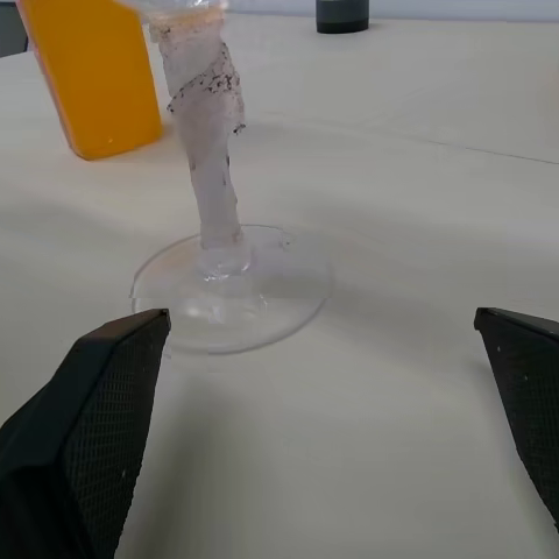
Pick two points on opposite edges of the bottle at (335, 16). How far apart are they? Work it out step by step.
Real span ~ 5.9 cm
Edges: (317, 16), (368, 16)
Span in the image = 368 - 317 = 51 px
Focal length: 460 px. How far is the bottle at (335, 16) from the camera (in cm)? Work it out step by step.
Depth = focal length * real span / span in the image = 460 * 5.9 / 51 = 53.2 cm
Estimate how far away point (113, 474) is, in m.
0.070
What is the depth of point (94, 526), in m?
0.064
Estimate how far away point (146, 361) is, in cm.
8.7
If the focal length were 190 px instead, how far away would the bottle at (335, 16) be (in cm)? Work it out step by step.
Depth = focal length * real span / span in the image = 190 * 5.9 / 51 = 22.0 cm
